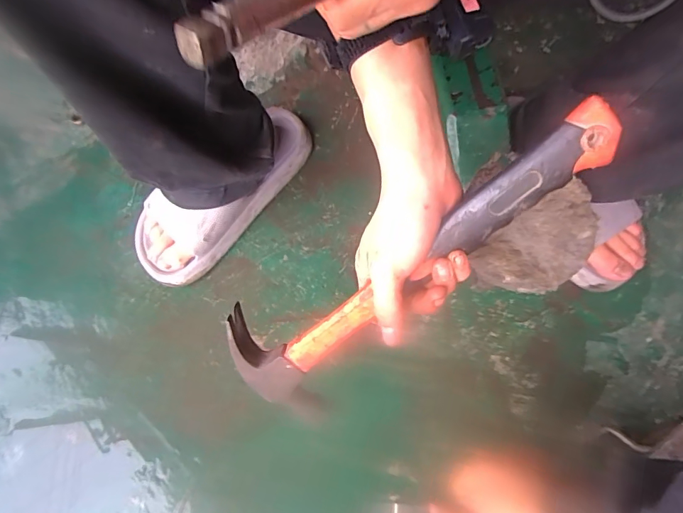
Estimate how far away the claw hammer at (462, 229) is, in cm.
29.7
